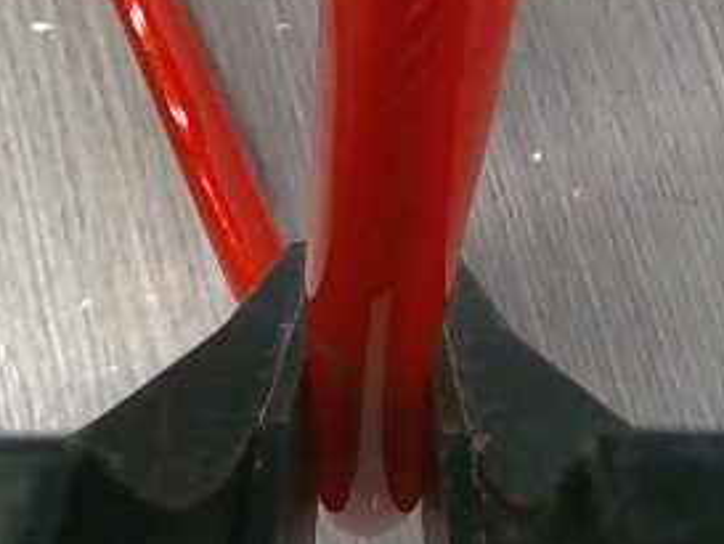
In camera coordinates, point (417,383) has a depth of 10.9cm.
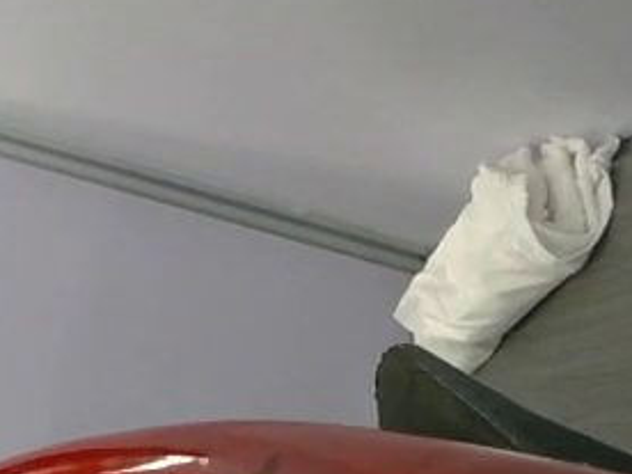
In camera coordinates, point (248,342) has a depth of 101.0cm.
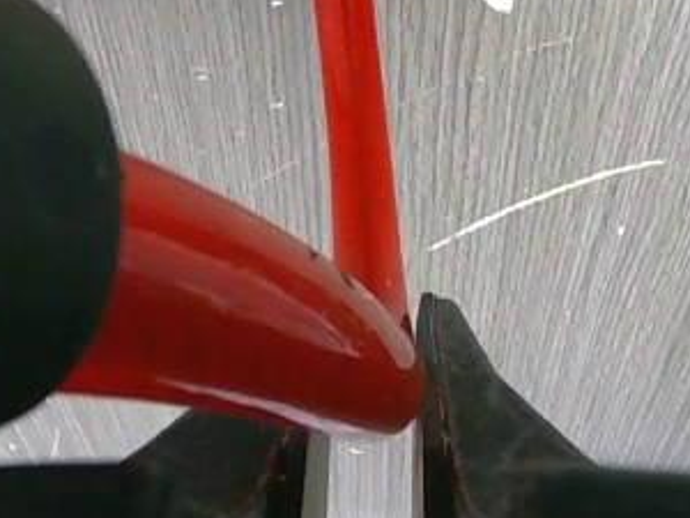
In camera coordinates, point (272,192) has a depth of 28.7cm.
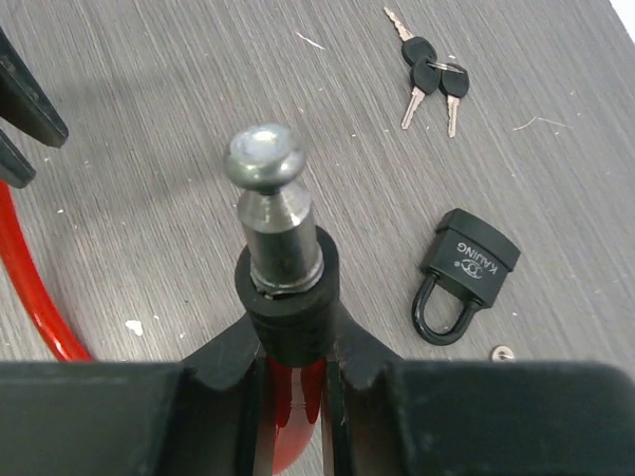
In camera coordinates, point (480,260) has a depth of 27.7cm.
